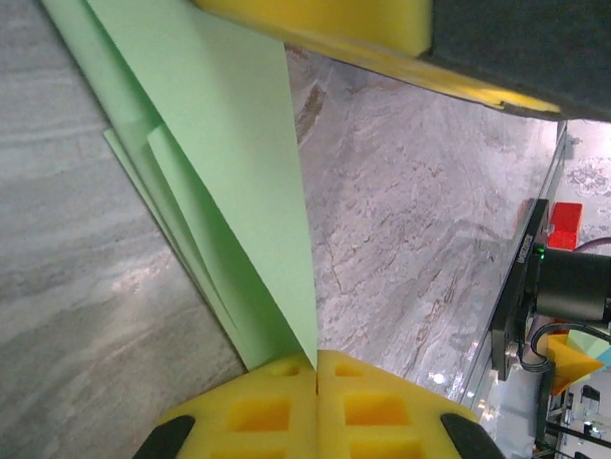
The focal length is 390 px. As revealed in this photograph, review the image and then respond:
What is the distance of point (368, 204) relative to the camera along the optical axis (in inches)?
4.70

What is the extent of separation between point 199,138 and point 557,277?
355 millimetres

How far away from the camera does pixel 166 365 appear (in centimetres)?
6.9

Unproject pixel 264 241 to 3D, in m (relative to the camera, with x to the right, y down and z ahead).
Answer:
(-0.008, 0.002, 0.080)

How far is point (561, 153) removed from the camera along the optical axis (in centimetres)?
53.7

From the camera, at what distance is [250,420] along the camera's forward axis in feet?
0.238

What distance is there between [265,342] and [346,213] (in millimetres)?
42

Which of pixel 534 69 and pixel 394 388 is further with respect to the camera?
pixel 394 388

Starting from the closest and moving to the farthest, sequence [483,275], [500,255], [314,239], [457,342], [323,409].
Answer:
[323,409] < [314,239] < [457,342] < [483,275] < [500,255]

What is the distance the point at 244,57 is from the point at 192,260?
3.8 cm

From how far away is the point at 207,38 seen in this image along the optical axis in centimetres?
6.5

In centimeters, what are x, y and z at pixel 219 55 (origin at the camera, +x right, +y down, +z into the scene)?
(-1.5, -3.0, 6.7)

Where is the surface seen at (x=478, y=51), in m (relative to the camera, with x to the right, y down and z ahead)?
(0.019, -0.020, 0.044)

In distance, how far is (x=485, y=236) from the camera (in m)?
0.244

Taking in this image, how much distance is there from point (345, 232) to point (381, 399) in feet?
0.165

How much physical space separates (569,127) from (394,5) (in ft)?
2.122

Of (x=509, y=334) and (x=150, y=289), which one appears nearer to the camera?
(x=150, y=289)

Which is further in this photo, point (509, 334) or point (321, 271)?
point (509, 334)

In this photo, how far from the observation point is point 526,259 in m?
0.339

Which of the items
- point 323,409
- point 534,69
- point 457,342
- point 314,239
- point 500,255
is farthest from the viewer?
point 500,255

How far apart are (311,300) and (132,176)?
0.048 metres

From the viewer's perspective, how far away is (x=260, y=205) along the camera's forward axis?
0.256 ft

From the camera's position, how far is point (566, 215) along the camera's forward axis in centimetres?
49.3
